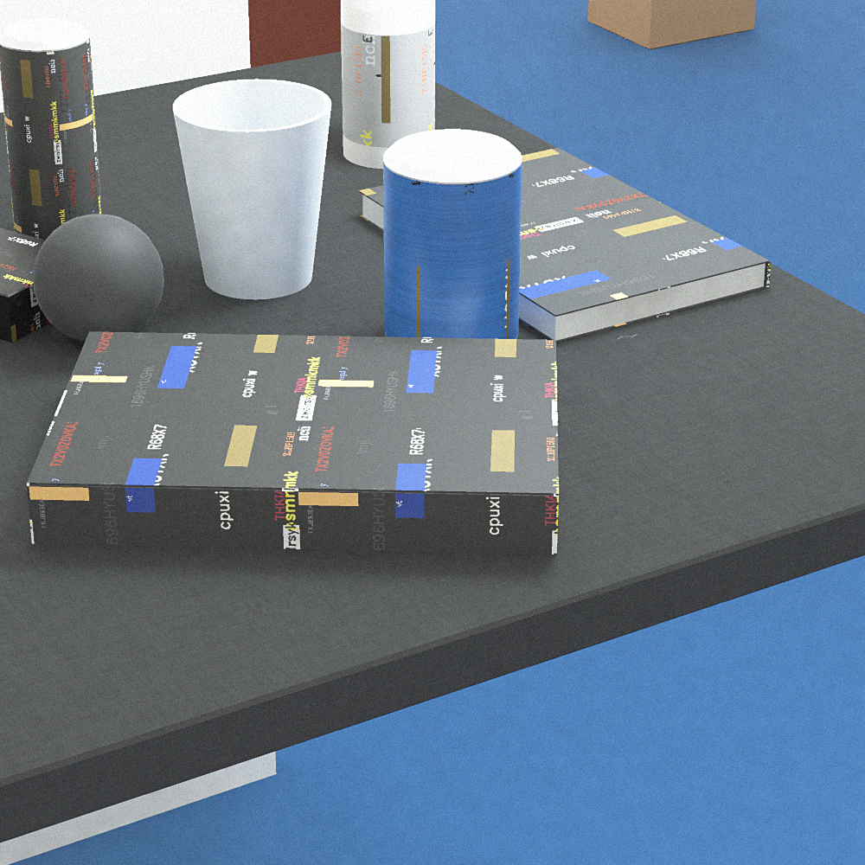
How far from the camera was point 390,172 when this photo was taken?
3.973 ft

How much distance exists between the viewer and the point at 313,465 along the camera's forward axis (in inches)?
42.20

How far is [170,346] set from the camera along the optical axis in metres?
1.189

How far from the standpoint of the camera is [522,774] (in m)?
2.297

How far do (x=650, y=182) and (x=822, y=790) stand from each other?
5.476ft

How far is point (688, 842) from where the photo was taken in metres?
2.200

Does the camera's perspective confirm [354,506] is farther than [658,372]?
No

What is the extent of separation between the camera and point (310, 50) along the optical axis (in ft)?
9.887

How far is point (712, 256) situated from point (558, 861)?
0.984 m

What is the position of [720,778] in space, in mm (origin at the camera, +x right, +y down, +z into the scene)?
(288, 345, 2292)

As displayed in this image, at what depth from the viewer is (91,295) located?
4.013 feet

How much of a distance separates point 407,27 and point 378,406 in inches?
16.50

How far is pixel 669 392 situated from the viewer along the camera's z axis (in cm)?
121.3

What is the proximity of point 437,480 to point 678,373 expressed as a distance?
22.4 centimetres

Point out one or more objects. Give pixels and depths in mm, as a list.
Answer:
- can (451,235): 1206 mm
- book (609,252): 1338 mm

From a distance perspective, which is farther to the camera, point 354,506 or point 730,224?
point 730,224

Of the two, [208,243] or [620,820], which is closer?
[208,243]

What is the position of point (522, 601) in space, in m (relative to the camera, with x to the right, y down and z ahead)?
(0.040, 0.075, 1.025)
